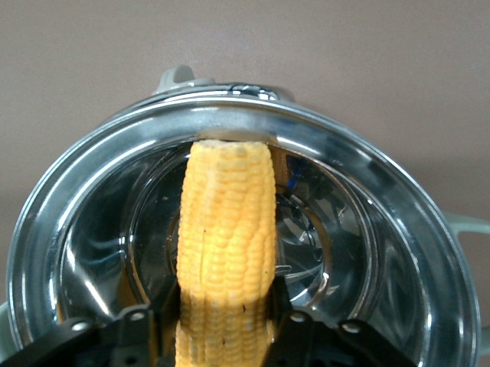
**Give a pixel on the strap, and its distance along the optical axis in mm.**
Not in view

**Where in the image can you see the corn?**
(x=227, y=245)

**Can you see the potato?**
No

